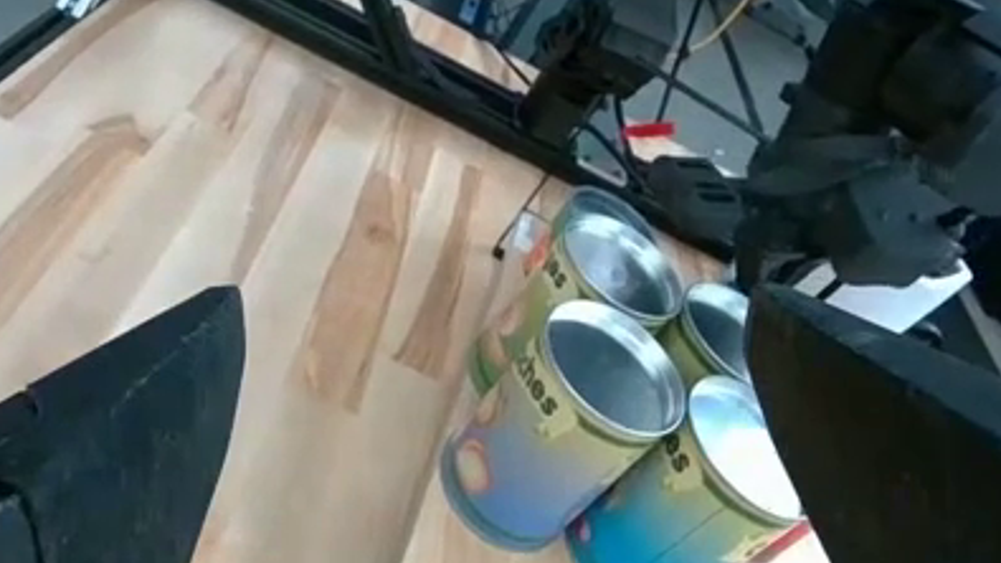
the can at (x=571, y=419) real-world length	11.6 cm
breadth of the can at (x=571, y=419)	5.9 cm
